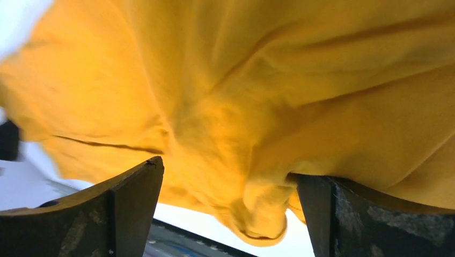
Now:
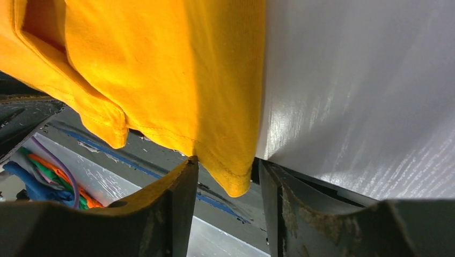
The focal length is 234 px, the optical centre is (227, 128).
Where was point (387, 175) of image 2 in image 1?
out of view
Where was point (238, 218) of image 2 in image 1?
out of view
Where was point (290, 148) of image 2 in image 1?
out of view
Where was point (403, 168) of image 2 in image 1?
out of view
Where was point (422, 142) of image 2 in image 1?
out of view
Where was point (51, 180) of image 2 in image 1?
out of view
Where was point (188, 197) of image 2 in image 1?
on the gripper
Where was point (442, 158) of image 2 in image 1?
out of view
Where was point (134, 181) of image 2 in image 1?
out of view
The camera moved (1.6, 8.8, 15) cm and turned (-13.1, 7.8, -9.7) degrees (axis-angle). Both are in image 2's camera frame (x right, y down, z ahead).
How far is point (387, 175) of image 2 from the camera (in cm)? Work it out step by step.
Same point in image 1: out of view, so can't triangulate
Estimated depth ~ 9.8 cm
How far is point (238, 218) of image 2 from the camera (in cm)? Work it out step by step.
Same point in image 1: out of view, so can't triangulate
Estimated depth ~ 19.5 cm
